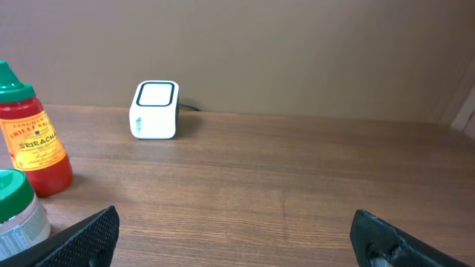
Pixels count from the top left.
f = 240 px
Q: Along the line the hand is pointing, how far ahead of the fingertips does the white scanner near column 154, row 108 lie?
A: 38.2 cm
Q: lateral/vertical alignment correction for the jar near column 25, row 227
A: left: 21.6 cm, down: 11.9 cm
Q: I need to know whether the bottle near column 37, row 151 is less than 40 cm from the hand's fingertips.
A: yes
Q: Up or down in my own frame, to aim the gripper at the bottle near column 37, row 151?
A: down
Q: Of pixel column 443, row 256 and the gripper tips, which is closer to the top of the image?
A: the gripper tips
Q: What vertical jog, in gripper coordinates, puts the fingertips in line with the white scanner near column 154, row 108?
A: down: 8.4 cm
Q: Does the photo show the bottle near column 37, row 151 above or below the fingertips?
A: above
